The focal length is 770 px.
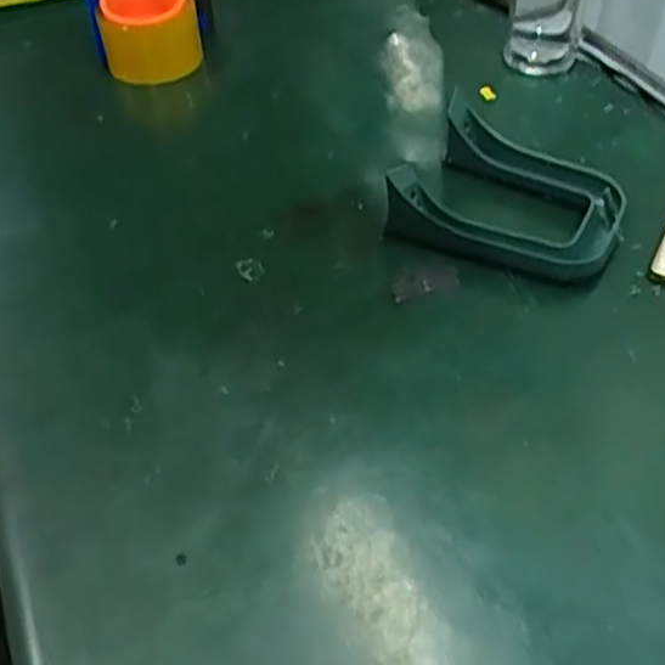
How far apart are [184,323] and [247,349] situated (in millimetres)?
52

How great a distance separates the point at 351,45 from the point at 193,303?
0.40 metres

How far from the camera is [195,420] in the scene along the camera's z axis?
0.48 m

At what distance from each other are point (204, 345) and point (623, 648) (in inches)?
11.86

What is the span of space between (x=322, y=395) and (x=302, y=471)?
54 mm

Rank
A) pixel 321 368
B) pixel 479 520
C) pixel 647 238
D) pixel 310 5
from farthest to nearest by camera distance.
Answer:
1. pixel 310 5
2. pixel 647 238
3. pixel 321 368
4. pixel 479 520

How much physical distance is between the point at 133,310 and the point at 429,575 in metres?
0.28

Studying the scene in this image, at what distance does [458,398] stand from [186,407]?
17.2 cm

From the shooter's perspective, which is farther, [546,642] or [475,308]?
[475,308]

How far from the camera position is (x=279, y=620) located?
0.40 meters

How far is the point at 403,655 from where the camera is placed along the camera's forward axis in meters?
0.39

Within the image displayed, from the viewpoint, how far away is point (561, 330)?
1.734ft

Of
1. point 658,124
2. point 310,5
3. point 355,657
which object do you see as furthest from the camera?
point 310,5

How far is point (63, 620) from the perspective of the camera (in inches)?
15.55

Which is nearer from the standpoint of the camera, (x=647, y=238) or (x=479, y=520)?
(x=479, y=520)

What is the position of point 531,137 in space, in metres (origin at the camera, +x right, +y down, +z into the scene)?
(0.171, -0.168, 0.655)

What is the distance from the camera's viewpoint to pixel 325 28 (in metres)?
0.82

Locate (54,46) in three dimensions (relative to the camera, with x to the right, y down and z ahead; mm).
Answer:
(-275, -282, 741)

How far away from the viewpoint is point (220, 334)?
520 millimetres

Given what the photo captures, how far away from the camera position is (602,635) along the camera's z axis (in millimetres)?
392

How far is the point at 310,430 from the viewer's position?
47.3cm

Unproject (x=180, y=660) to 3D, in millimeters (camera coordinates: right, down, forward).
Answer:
(-75, 162, 382)

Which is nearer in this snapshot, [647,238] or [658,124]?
[647,238]
